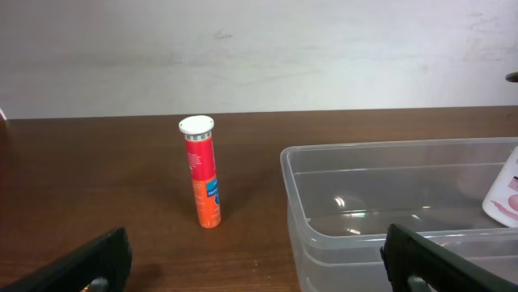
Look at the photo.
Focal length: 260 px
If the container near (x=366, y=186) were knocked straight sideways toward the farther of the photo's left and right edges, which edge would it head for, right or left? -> Left.
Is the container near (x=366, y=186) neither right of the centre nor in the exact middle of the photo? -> No.
